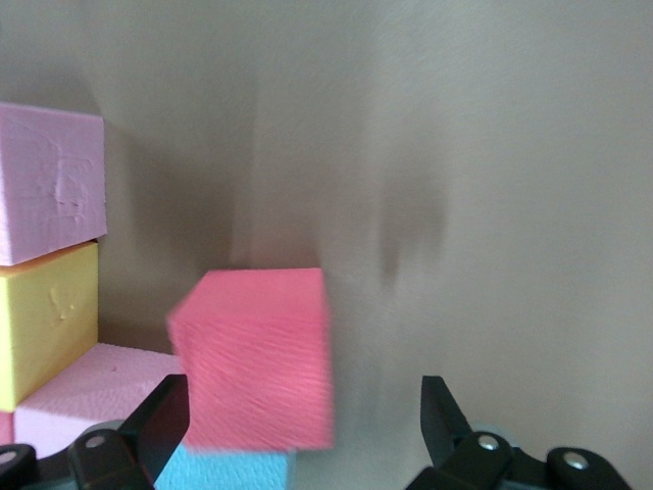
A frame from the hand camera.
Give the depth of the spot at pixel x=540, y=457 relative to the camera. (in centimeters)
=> 23.0 cm
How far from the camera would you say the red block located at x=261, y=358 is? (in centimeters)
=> 14.8 cm
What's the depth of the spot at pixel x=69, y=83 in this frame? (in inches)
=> 7.5 in
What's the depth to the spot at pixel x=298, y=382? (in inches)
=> 5.9 in
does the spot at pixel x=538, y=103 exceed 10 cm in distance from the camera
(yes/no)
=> Yes
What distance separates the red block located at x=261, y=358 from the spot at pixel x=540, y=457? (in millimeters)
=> 188 mm
